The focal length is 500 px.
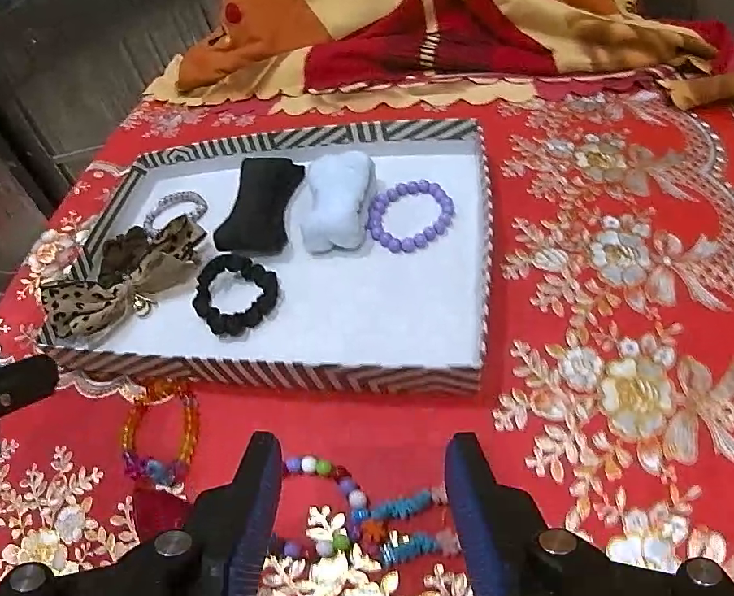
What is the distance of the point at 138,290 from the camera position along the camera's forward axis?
0.372 m

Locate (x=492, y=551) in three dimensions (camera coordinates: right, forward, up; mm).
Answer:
(22, 77, -44)

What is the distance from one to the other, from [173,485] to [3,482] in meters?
0.171

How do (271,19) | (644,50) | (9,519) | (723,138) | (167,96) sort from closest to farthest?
(9,519), (723,138), (644,50), (271,19), (167,96)

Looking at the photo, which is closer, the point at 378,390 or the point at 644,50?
the point at 378,390

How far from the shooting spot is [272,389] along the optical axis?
31.2 cm

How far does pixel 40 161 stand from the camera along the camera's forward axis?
112.3cm

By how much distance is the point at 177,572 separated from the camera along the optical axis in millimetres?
69

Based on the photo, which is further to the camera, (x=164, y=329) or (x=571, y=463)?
(x=164, y=329)

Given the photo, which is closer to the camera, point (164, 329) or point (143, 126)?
point (164, 329)

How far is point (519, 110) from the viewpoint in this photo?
450 mm

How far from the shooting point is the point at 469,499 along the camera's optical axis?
9.5 cm

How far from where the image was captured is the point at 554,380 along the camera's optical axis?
281 millimetres

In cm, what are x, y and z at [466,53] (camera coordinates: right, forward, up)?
(10.8, 49.1, 26.5)

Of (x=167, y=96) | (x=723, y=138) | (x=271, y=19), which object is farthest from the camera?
(x=167, y=96)

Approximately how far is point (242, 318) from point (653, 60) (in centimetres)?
49.4

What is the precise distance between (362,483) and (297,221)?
21.9 centimetres

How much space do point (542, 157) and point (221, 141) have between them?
0.948 feet

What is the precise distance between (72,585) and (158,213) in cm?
43.0

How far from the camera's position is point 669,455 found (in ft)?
0.774

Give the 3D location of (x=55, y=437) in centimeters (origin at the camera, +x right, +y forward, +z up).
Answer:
(-23.8, 32.0, -10.4)

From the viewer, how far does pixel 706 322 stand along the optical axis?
10.95 inches

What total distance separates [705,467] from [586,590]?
23.2 centimetres
